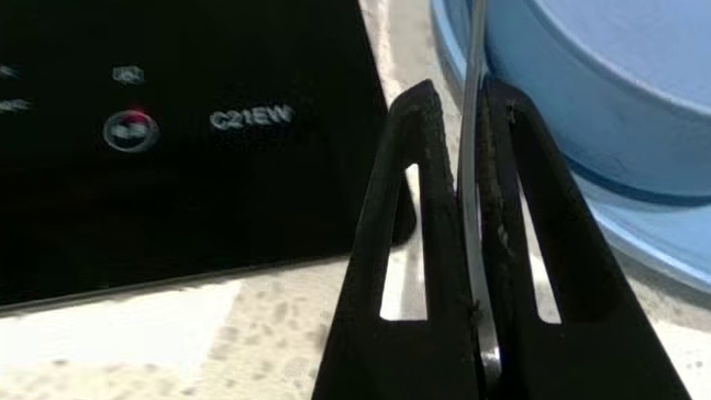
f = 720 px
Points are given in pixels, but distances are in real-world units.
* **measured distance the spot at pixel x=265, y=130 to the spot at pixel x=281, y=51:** 28 mm
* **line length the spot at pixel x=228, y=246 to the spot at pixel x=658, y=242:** 107 mm
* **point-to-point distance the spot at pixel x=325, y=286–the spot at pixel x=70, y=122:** 81 mm
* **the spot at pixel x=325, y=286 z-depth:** 184 mm
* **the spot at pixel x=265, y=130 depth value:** 196 mm
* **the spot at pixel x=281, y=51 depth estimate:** 208 mm
